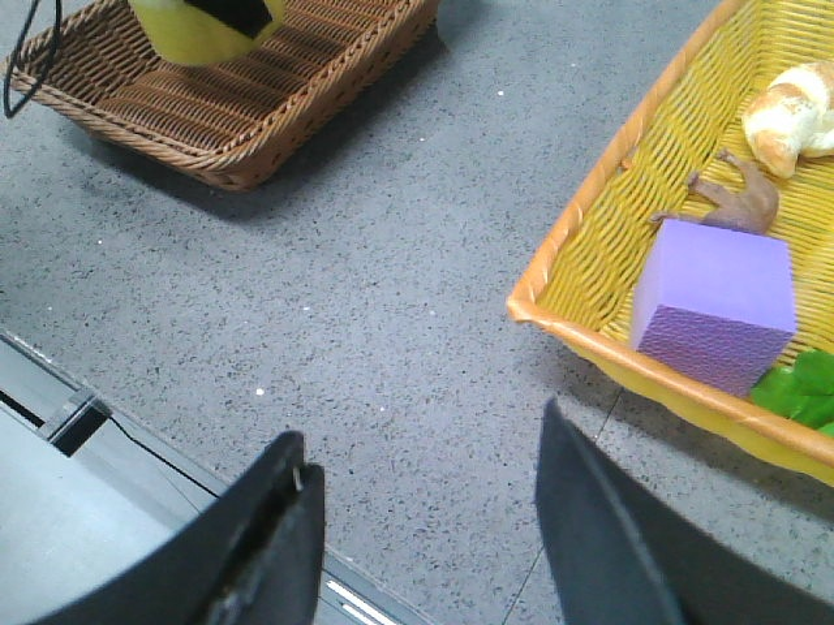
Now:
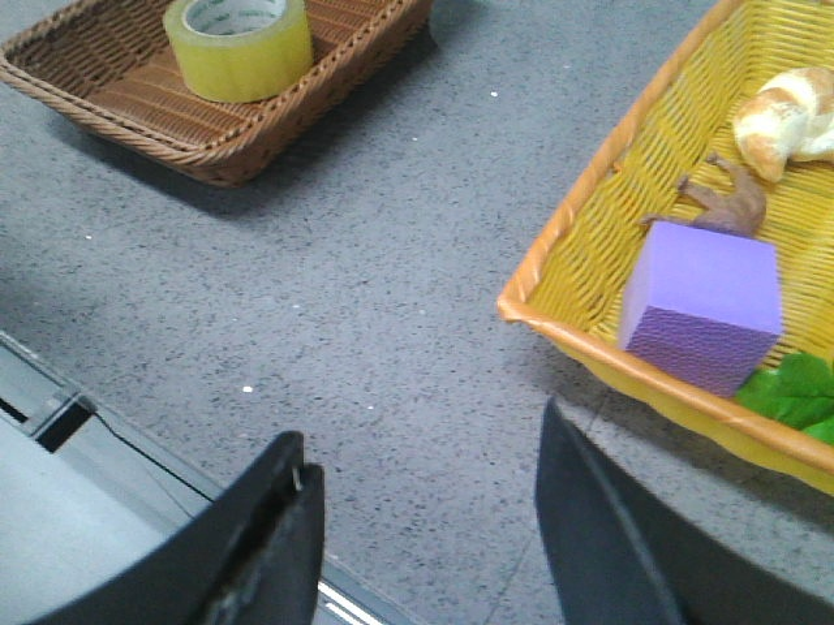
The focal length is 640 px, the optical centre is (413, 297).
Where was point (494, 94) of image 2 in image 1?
[501, 93]
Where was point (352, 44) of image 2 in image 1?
[360, 46]
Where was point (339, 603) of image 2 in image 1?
[356, 605]
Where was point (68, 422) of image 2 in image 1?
[84, 426]
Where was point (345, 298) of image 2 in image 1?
[355, 300]
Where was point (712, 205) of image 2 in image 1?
[722, 202]
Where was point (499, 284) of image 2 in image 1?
[509, 284]
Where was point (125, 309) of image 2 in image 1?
[137, 313]
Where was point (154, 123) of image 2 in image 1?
[164, 128]
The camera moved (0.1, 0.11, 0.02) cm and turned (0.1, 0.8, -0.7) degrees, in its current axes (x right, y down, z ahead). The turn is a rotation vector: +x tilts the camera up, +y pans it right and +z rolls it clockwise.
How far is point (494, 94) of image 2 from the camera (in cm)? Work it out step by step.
Match in image 1: (501, 93)
Lens distortion: small
Without the rotation = (501, 93) rotated by (-0.1, -0.8, 0.7) degrees = (494, 96)
Disparity in y = 96 - 94 = 2 px, too small to triangulate
Depth by eye ~ 53.3 cm
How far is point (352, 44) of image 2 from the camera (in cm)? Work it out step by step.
Match in image 1: (360, 46)
Lens distortion: small
Without the rotation = (360, 46) rotated by (-0.1, -0.8, 0.7) degrees = (354, 46)
Disparity in x = 354 - 352 = 2 px, too small to triangulate
Depth by eye ~ 46.9 cm
